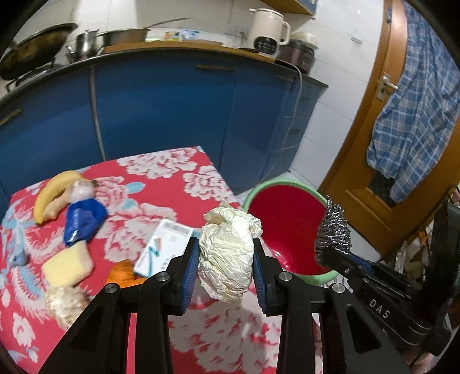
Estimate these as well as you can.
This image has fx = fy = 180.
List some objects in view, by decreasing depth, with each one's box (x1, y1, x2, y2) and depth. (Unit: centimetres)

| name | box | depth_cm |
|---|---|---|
| white box | [134, 219, 194, 277] | 21.9 |
| small blue object | [64, 198, 107, 247] | 19.9 |
| orange cloth | [106, 259, 147, 288] | 16.7 |
| small blue object | [181, 240, 200, 313] | 8.0 |

